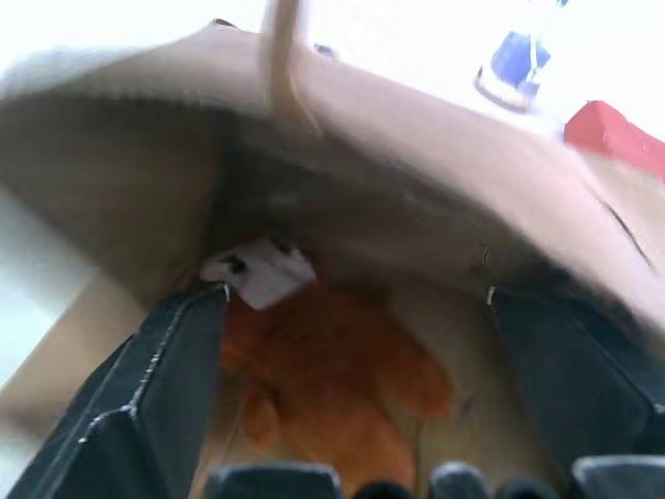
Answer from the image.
The surface at column 615, row 381 — depth? Give it in millimeters. Answer: The surface at column 615, row 381 sits about 64 mm away.
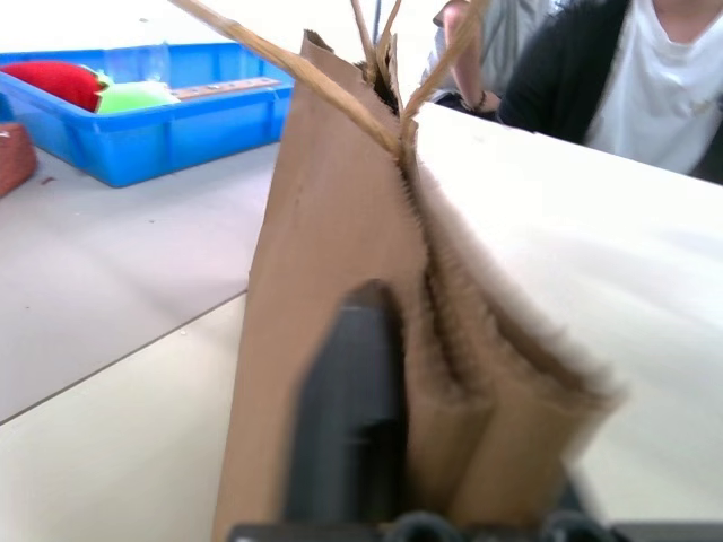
The surface at column 111, row 76 — depth? Give it in millimeters. Answer: The surface at column 111, row 76 sits about 456 mm away.
